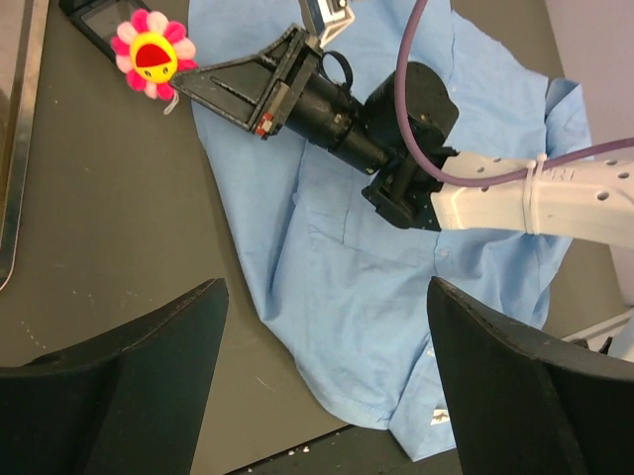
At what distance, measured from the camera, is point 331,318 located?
43.2 centimetres

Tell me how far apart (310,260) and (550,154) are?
19.58 inches

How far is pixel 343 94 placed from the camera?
362mm

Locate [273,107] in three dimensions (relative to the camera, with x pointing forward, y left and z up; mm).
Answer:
(336, 42, 114)

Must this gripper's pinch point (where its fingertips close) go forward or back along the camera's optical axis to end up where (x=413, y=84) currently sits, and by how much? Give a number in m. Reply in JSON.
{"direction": "forward", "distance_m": 0.161}

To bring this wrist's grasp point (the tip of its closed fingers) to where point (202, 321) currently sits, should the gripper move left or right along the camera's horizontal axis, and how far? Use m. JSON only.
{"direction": "left", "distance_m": 0.038}

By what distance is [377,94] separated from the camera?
327mm

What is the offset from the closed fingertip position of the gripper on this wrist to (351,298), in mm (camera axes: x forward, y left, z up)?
(296, -32, -50)

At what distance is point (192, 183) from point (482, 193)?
282 millimetres

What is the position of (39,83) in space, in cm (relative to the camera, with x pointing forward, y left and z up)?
(35.0, 25.9, 14.2)

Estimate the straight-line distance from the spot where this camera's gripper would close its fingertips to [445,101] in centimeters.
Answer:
24.0

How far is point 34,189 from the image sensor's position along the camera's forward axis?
335mm

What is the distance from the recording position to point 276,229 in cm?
41.6

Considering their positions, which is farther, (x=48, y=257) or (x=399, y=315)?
(x=399, y=315)

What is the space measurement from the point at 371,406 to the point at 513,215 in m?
0.260

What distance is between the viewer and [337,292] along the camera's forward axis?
0.438 meters

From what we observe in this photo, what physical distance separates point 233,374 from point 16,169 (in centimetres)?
26.6

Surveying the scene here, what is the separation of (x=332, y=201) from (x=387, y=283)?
0.122 metres

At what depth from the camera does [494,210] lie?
13.49 inches

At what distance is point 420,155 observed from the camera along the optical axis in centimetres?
32.7

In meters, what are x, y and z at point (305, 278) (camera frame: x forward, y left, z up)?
(0.413, 0.018, -0.043)

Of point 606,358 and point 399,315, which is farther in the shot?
point 399,315

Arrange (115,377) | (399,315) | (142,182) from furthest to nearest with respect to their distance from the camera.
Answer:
1. (399,315)
2. (142,182)
3. (115,377)

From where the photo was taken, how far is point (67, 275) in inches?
13.18

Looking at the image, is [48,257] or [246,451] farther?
[246,451]

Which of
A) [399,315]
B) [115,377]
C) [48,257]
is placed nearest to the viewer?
[115,377]

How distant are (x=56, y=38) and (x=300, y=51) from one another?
0.780 ft
